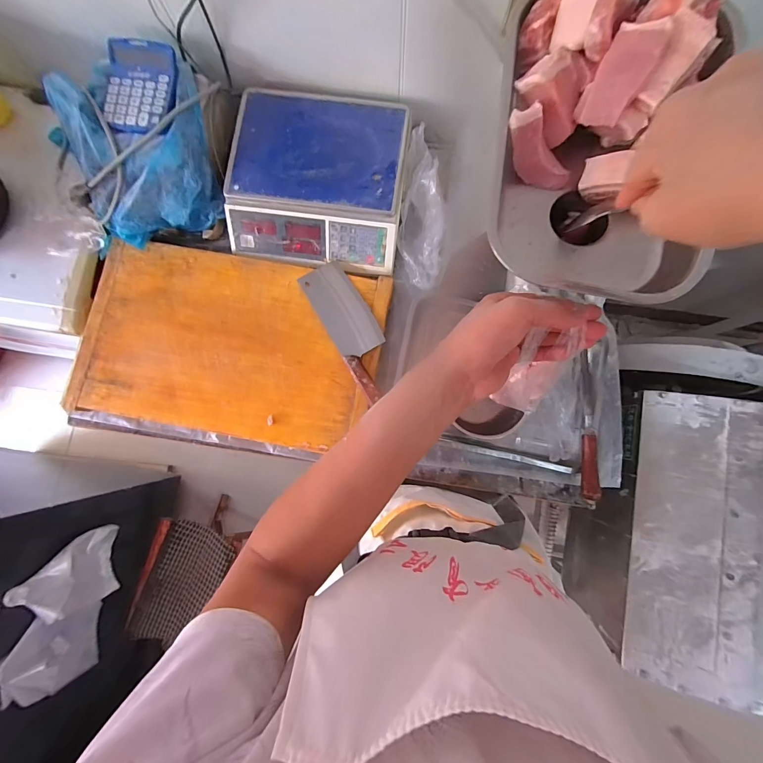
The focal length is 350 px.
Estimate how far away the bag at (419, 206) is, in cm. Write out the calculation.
Endpoints: (424, 124), (409, 284)
Physical span ≈ 31.8 cm
Apparent span = √((424 − 409)² + (284 − 124)²) = 161 px
Depth = focal length × physical span ÷ apparent span = 350 × 31.8 ÷ 161 = 69.1 cm
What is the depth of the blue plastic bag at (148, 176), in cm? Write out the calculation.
Endpoints: (104, 61), (145, 246)
Physical span ≈ 36.2 cm
Apparent span = √((145 − 104)² + (246 − 61)²) = 189 px
Depth = focal length × physical span ÷ apparent span = 350 × 36.2 ÷ 189 = 67.0 cm
